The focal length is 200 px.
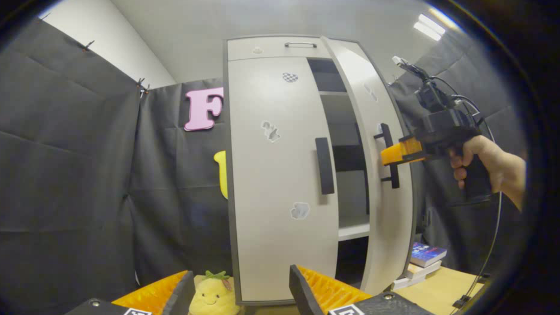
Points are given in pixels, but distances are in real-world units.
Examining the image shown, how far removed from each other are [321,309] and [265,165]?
16.57 inches

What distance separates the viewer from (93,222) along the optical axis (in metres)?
0.482

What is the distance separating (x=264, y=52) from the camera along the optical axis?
580 millimetres

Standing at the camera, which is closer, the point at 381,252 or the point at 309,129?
the point at 381,252

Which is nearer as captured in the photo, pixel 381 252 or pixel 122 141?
pixel 381 252

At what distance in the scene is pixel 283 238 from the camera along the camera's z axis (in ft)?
1.457

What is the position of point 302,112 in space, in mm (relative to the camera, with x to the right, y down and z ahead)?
(67, -145, 531)

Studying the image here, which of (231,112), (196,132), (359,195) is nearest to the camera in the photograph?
(231,112)

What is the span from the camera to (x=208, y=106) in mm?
1022

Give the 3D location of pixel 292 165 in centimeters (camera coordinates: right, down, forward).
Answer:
(3.3, 2.3, 49.0)

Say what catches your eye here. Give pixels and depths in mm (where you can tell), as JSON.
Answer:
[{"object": "shoe cabinet", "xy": [285, 47], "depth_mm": 597}, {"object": "yellow plush toy", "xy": [214, 299], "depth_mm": 398}, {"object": "shelf", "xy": [353, 231]}]

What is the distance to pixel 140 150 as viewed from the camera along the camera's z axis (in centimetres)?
87.6

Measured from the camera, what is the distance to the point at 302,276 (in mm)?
117

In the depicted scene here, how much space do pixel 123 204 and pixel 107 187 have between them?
14.9 centimetres

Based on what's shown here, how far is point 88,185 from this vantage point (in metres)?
0.506

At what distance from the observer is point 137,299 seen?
5.8 centimetres

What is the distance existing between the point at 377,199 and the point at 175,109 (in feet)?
3.591

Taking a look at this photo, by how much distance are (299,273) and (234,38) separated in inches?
31.35
